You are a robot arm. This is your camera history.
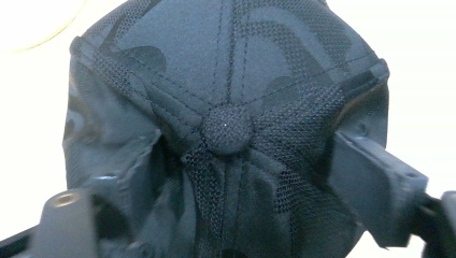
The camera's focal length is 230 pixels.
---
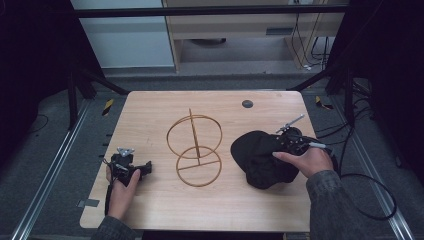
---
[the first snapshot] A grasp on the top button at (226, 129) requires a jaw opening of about 1.6 centimeters.
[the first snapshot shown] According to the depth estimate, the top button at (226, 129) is 7.6 centimeters from the camera.
